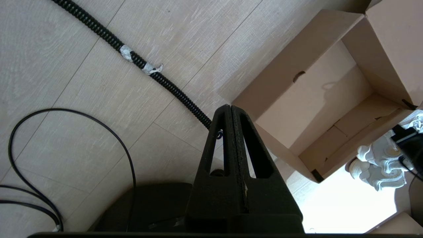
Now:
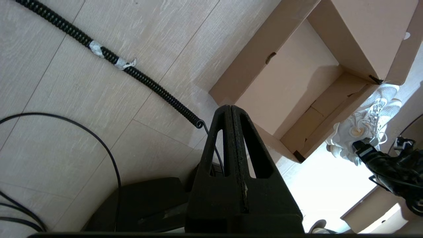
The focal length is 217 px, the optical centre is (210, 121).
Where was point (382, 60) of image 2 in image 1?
[416, 87]
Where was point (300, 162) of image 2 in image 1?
[318, 182]
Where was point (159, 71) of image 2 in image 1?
[183, 78]
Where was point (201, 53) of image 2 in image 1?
[227, 63]
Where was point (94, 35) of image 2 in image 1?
[125, 40]
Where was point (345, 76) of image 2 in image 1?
[374, 97]
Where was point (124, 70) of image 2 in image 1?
[150, 75]
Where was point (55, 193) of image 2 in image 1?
[72, 186]
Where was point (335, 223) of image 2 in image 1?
out of view
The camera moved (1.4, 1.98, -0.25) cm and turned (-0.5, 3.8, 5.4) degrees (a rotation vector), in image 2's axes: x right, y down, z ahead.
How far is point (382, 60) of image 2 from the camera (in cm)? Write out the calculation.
Same point in image 1: (416, 87)
Lens distortion: too large to triangulate
Estimated depth ≈ 55.5 cm
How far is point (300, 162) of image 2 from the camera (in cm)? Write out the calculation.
Same point in image 1: (318, 182)
Lens distortion: small
Corrected for the turn = (318, 182) rotated by (0.5, -3.8, -5.4) degrees = (305, 169)
Shift in y = 169 − 162 = 7 px, too small to triangulate
Estimated depth ≈ 64.1 cm
